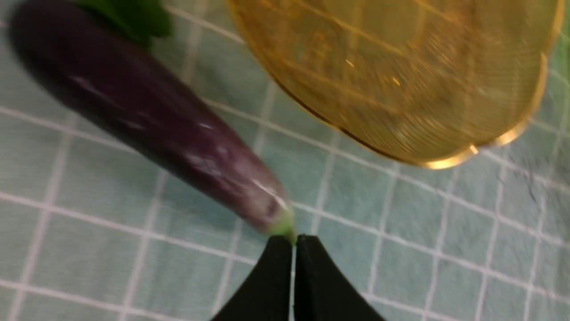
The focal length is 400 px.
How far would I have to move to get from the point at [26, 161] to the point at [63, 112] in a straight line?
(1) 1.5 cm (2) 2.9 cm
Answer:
(2)
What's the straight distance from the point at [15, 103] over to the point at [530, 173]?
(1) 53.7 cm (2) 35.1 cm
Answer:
(2)
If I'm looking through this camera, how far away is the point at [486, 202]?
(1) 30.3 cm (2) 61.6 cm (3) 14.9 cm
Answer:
(1)
